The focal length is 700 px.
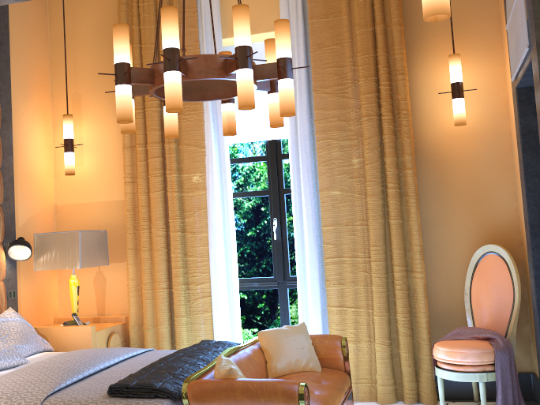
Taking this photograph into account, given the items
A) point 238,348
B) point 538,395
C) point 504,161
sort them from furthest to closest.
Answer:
point 504,161
point 538,395
point 238,348

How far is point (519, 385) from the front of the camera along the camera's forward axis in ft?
17.3

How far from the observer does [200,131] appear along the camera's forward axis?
579cm

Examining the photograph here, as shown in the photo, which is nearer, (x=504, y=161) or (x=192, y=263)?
(x=504, y=161)

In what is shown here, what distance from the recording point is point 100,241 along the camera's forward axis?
18.9 feet

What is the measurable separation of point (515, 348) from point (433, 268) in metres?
0.84

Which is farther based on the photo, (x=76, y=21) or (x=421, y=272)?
(x=76, y=21)

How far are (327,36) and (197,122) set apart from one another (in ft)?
4.15

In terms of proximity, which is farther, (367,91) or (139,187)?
(139,187)

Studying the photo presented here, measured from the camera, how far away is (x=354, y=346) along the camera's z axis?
214 inches

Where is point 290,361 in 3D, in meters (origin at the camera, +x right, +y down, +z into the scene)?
(0.13, 1.02, 4.56)

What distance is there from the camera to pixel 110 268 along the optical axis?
6108 millimetres

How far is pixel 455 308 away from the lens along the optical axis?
5422 mm

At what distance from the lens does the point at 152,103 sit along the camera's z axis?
583 centimetres

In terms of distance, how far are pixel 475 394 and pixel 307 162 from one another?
2.11 metres

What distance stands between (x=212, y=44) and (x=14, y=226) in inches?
87.2

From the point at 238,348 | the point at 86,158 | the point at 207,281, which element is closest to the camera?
the point at 238,348

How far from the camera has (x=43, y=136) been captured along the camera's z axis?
6148 millimetres

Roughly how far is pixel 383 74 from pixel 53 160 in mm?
3039

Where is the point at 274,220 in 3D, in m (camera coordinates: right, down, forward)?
(0.03, 0.15, 6.00)

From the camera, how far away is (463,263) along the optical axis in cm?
542

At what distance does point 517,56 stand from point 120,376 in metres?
2.98

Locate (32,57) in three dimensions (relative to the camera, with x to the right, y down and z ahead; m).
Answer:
(-2.10, -1.29, 6.05)
